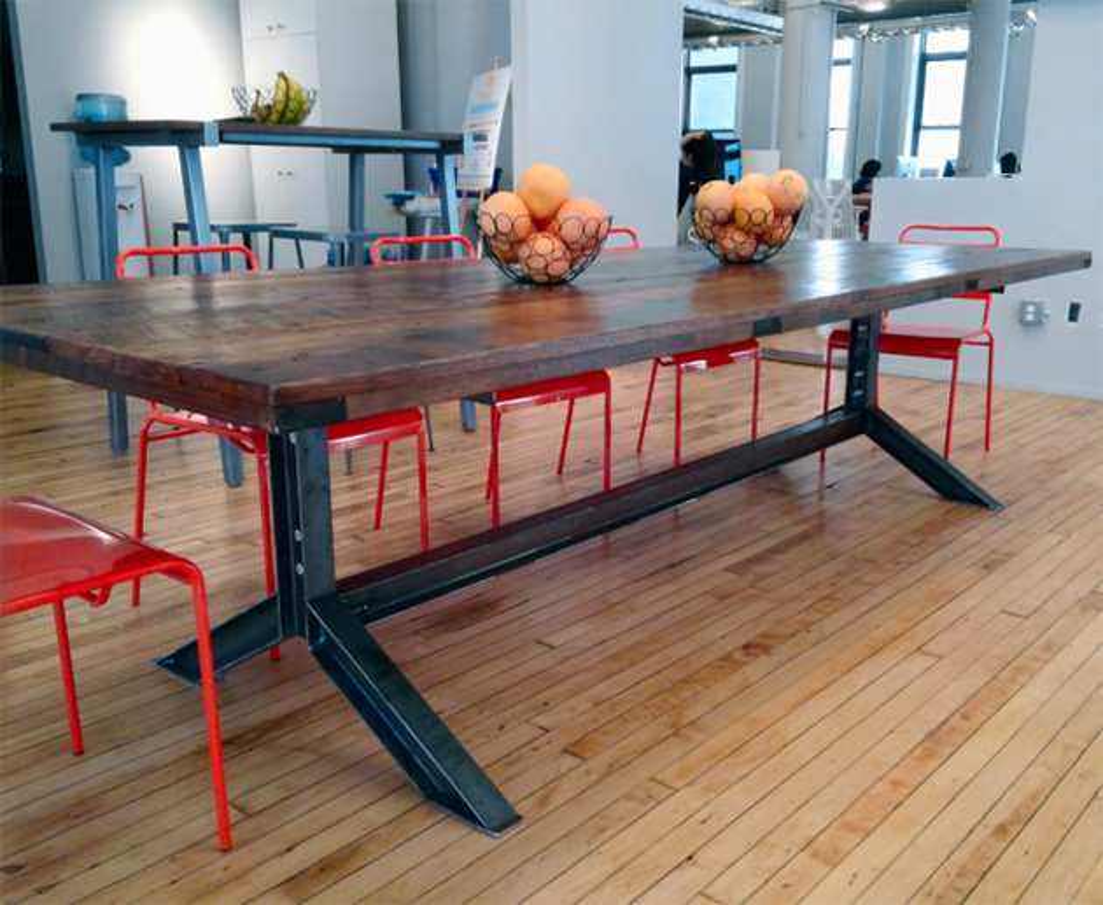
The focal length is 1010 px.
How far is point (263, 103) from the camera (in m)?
3.658
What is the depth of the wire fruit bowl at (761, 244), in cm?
241.8
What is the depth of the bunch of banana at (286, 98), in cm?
360.2
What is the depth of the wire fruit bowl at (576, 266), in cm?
193.5
